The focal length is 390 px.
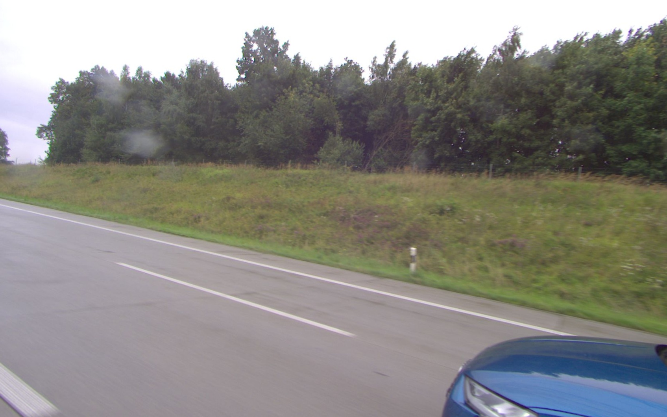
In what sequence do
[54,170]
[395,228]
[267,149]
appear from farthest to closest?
[54,170]
[267,149]
[395,228]

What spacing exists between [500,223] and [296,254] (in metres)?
9.51

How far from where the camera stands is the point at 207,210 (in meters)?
26.2

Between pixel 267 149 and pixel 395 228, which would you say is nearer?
pixel 395 228

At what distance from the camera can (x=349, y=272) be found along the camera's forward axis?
12.4 metres

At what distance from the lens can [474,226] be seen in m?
17.3

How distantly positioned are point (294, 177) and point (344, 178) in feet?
12.9

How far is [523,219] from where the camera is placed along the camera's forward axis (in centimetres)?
1784

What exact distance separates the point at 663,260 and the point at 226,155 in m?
47.4

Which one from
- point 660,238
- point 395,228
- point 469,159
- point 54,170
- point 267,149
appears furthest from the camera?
point 54,170

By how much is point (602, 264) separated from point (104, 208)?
31311 mm

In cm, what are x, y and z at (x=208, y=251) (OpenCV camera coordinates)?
(-419, 141, 1323)

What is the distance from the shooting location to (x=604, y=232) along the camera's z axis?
15.7m

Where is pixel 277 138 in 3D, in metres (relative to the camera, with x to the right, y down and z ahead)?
(-5.87, -7.07, 41.53)

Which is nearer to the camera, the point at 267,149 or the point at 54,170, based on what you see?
the point at 267,149

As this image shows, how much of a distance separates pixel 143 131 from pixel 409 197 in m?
48.0

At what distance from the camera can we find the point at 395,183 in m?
24.9

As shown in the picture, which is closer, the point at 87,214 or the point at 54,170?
the point at 87,214

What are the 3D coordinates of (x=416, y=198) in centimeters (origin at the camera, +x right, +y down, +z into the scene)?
(488, -56, 2250)

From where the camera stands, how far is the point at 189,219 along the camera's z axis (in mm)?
24490

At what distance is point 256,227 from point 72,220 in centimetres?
841

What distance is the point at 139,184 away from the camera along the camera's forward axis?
35106mm

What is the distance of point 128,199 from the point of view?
32.1m
